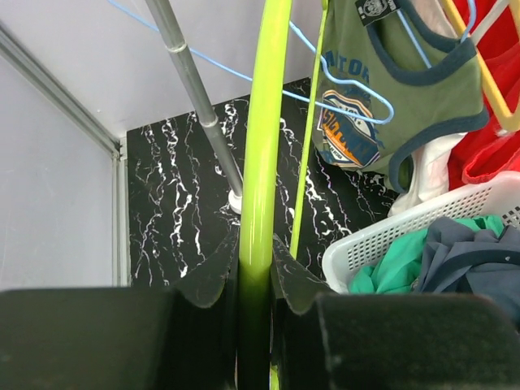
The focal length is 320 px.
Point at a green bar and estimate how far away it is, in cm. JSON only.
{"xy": [270, 64], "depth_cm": 11.1}
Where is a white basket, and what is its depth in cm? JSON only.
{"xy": [497, 197], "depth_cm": 50.7}
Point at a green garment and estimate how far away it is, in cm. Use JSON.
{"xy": [394, 274], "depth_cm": 47.0}
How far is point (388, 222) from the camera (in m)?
0.480
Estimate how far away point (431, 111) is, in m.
0.338
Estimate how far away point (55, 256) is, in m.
0.538
